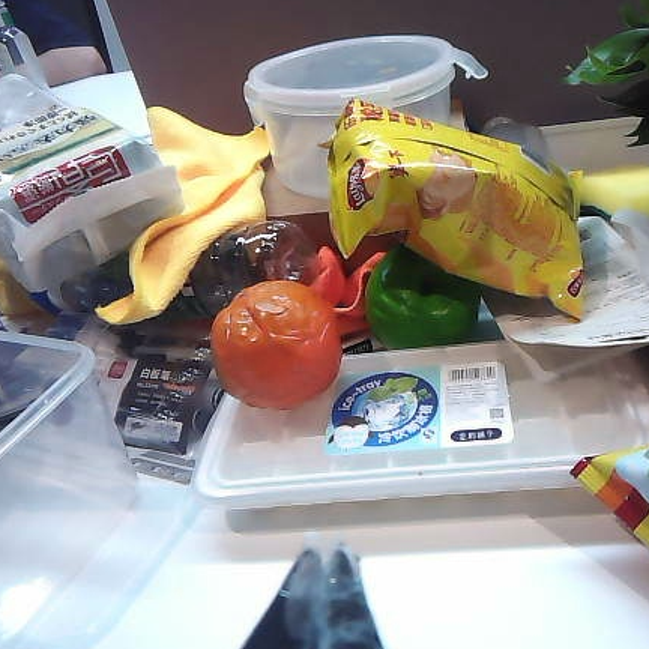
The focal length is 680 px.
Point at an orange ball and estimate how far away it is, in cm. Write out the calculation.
Pixel: (277, 344)
Opposite edges: (211, 344), (340, 344)
Size in pixels = 340 - 211 = 129 px
True size ≈ 7.2 cm
Depth = focal length × true size / size in pixels = 680 × 7.2 / 129 = 38.0 cm
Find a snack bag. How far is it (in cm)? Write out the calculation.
Pixel: (487, 212)
Opposite edges: (330, 171), (577, 237)
Size in pixels = √((577 - 330)² + (237 - 171)²) = 256 px
True size ≈ 15.3 cm
Depth = focal length × true size / size in pixels = 680 × 15.3 / 256 = 40.6 cm
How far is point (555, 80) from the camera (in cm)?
67.9
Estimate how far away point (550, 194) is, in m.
0.42
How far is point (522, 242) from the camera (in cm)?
40.5
